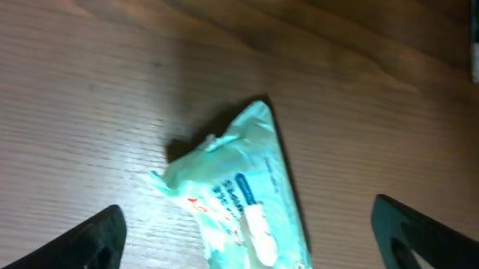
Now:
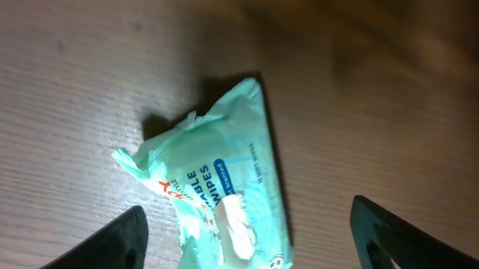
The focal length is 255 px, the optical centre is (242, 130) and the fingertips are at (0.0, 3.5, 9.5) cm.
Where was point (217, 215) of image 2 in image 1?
[242, 225]
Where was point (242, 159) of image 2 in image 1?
[259, 172]
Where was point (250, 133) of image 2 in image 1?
[264, 149]
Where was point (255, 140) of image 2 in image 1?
[269, 155]
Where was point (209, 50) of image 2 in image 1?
[220, 79]
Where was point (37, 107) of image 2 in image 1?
[72, 141]
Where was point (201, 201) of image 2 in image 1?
[226, 213]
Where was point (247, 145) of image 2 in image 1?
[262, 159]
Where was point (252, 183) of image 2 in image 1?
[270, 194]
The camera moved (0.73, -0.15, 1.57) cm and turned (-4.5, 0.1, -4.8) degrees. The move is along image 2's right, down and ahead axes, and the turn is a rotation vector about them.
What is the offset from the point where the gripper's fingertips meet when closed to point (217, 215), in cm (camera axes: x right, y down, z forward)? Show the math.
Same point in image 1: (242, 225)
Lens distortion: small
Corrected for the turn = (242, 225) rotated by (4.5, -0.1, 4.8) degrees = (235, 202)
Shift in x = 235 − 217 = 18 px
Pixels from centre = 235 − 242 = -7 px
Depth = (focal length × move right − pixels from centre × move ahead) ÷ shift = (255 × 0.73 − (-7) × 1.57) ÷ 18 = (186.15 − (-10.99)) ÷ 18 = 197.14 ÷ 18 = 11.0 cm
Right of the camera = (x − centre x) × depth ÷ focal length = (217 − 242) × 11.0 ÷ 255 = -1.1 cm
Down from the camera = (y − centre y) × depth ÷ focal length = (215 − 130) × 11.0 ÷ 255 = 3.7 cm
From the fingertips = (right, down, depth) − fingertips = (-1.1, 3.7, 11.0) − (0.0, 3.5, 9.5) = (-1.1, 0.2, 1.5) cm
Would closing now pinch that exact spot? maybe
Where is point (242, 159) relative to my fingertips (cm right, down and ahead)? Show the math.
Same point in image 1: (259, 172)
Lens distortion: small
Corrected for the turn = (259, 172) rotated by (4.5, -0.1, 4.8) degrees = (256, 153)
Shift in x = 256 − 242 = 14 px
Pixels from centre = 256 − 242 = 14 px
Depth = (focal length × move right − pixels from centre × move ahead) ÷ shift = (255 × 0.73 − 14 × 1.57) ÷ 14 = (186.15 − 21.98) ÷ 14 = 164.17 ÷ 14 = 11.7 cm
Right of the camera = (x − centre x) × depth ÷ focal length = (242 − 242) × 11.7 ÷ 255 = 0.0 cm
Down from the camera = (y − centre y) × depth ÷ focal length = (159 − 130) × 11.7 ÷ 255 = 1.3 cm
From the fingertips = (right, down, depth) − fingertips = (0.0, 1.3, 11.7) − (0.0, 3.5, 9.5) = (0.0, -2.2, 2.2) cm
Would closing now pinch that exact spot? no
